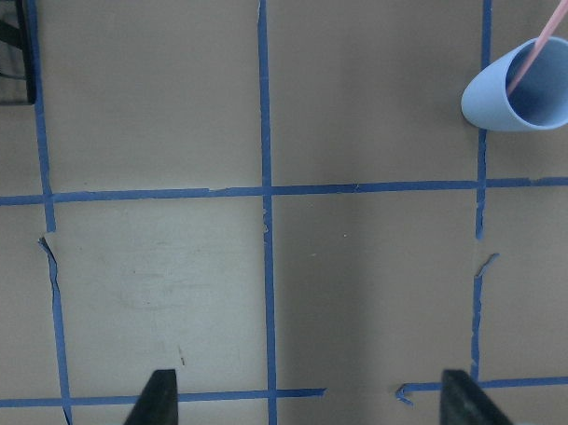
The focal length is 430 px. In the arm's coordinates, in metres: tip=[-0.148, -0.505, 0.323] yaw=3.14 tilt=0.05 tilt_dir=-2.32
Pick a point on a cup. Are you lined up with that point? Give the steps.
Cup: at (535, 106)
Where the gripper would land: (275, 253)
Error right in the picture ≈ 0.264 m
Error up in the picture ≈ 0.150 m
Picture right, in the arm's axes = (cos(yaw), sin(yaw)) = (cos(3.14), sin(3.14)) = (-1.000, 0.002)
Picture up, in the arm's axes = (-sin(yaw), cos(yaw)) = (-0.002, -1.000)
Move = error right * picture right + error up * picture up = 0.264 * (-1.000, 0.002) + 0.150 * (-0.002, -1.000) = (-0.264, -0.149) m
New position = tip + move = (-0.148, -0.505) + (-0.264, -0.149) = (-0.412, -0.654) m
Length of the move = sqrt((-0.264)^2 + (-0.149)^2) = 0.303 m
Lined up (within 0.02 m)? 0.303 >= 0.02, so no
